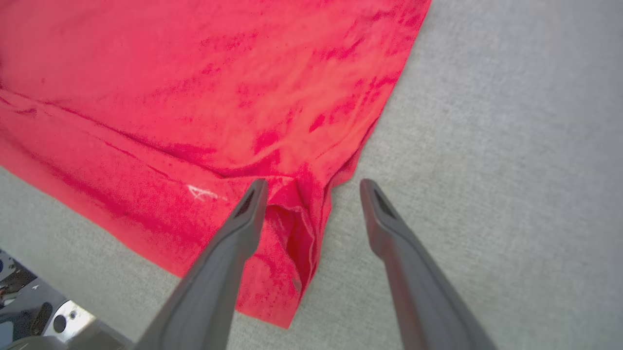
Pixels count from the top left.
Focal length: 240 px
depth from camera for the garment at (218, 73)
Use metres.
0.160 metres
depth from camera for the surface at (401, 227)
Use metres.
0.079 metres
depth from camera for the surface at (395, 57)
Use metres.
0.158 metres
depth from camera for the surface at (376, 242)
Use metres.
0.084 metres
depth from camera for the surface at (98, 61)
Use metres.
0.166 metres
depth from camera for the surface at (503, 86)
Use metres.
0.157 metres
